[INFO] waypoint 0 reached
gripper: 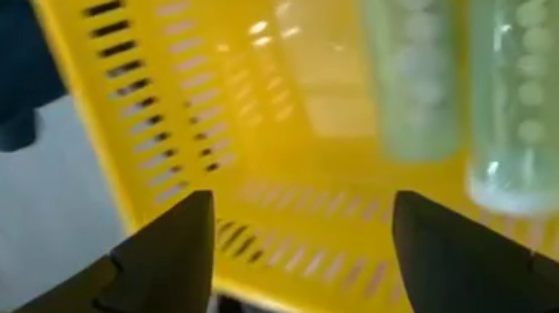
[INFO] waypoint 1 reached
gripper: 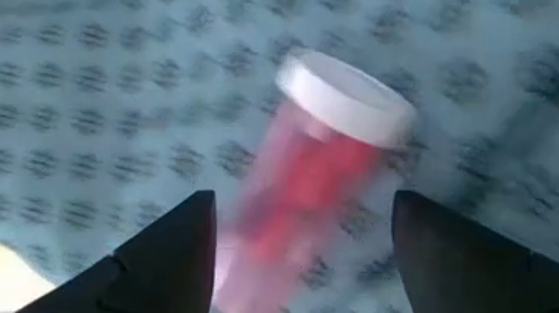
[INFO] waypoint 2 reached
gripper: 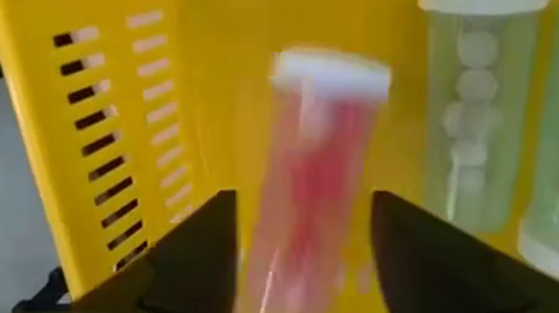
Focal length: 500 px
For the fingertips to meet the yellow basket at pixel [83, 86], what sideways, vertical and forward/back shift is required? 5.6 centimeters left, 2.3 centimeters up and 2.4 centimeters forward
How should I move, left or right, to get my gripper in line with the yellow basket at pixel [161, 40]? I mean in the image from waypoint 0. left
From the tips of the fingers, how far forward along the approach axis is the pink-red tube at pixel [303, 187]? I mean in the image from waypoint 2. 1.4 centimeters
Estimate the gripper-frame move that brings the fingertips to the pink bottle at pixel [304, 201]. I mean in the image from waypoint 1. 0.2 centimeters left, 0.2 centimeters up and 0.3 centimeters forward
